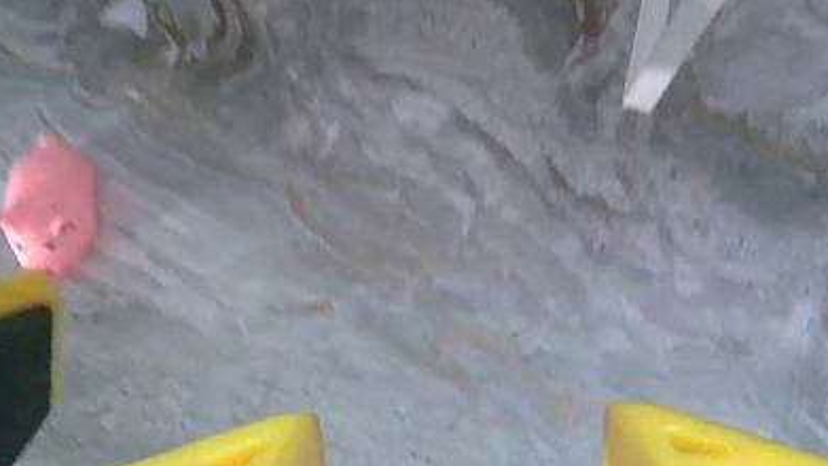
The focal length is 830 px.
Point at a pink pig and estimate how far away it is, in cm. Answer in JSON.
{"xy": [51, 227], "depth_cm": 29.7}
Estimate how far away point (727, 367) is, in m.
0.312
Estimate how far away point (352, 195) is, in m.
0.330
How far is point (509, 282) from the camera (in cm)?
32.0
